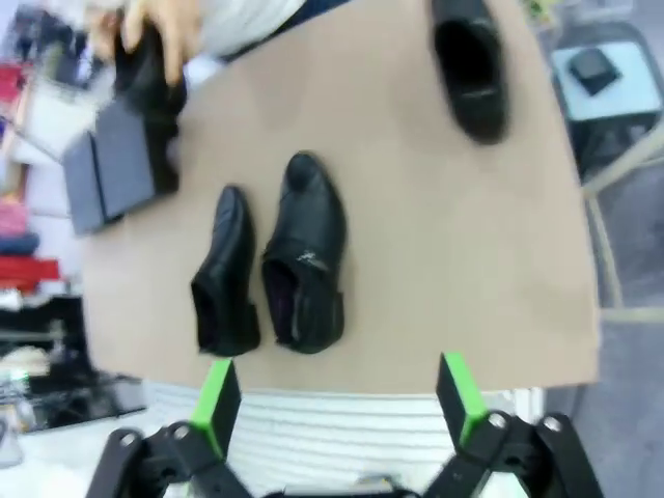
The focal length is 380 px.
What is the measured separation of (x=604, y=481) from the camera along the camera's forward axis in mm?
923

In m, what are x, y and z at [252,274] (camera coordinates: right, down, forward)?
(-0.126, 0.027, 0.594)

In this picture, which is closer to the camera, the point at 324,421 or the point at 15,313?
the point at 324,421

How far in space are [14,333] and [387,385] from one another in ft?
6.374

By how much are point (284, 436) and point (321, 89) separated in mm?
665

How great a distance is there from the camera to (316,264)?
1.510ft

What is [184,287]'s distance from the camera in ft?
2.261

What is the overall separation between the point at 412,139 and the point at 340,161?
107 mm

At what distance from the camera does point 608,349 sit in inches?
38.92

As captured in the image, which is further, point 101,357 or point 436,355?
point 101,357

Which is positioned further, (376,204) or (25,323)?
(25,323)

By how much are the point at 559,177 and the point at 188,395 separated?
3.104ft

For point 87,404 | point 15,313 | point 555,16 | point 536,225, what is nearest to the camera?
point 536,225

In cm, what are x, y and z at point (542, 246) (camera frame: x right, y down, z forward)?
(23.6, -1.2, 37.8)

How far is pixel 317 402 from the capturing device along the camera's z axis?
68.6cm

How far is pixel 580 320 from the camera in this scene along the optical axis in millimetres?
351

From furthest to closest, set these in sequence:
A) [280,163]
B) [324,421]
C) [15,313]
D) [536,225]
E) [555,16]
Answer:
[15,313], [555,16], [324,421], [280,163], [536,225]

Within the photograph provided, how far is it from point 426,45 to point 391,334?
15.50 inches

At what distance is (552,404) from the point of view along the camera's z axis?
1062 millimetres

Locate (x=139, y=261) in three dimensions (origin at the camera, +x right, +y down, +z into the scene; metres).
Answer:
(-0.435, 0.011, 0.781)

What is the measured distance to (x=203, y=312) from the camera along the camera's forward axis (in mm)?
548

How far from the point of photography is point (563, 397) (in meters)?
1.047

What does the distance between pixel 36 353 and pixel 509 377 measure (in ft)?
7.091
